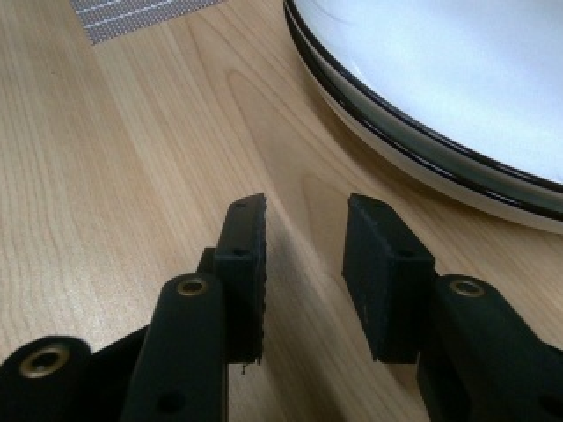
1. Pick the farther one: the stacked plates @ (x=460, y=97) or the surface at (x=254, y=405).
stacked plates @ (x=460, y=97)
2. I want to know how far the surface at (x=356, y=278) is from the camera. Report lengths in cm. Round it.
9
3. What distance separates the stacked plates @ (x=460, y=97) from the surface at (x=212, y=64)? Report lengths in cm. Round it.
9
